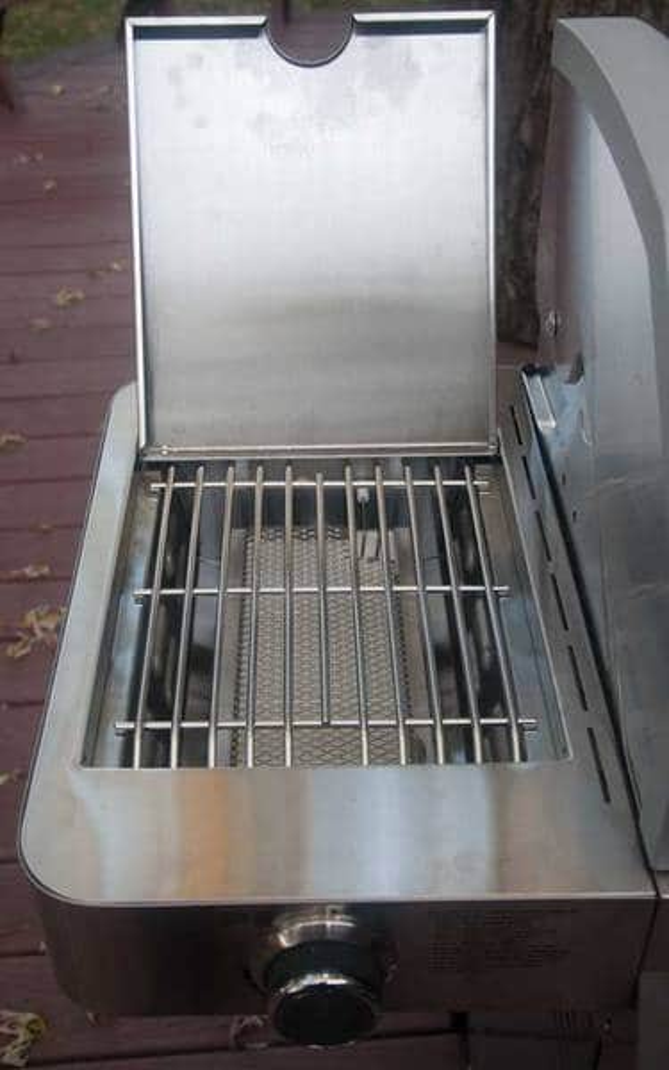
Can you tell if the open grill lid is more than 2 m away from the camera?
a: No b: Yes
Answer:
a
From the camera, how far is the steel rod located at <318, 724>?
a: 0.3 m b: 1.2 m c: 0.6 m
Answer:
b
what is the distance from camera to the grill firebox located at <323, 619> minus the distance to the black knob insert located at <325, 992>
a: 0.2 m b: 0.1 m
Answer:
a
How far is the steel rod located at <318, 724> away from the open grill lid located at <314, 238>?
a: 0.4 m b: 0.7 m
Answer:
a
distance from the spot at <166, 336> to the black knob insert located at <325, 992>?
a: 1.0 m b: 0.6 m
Answer:
b
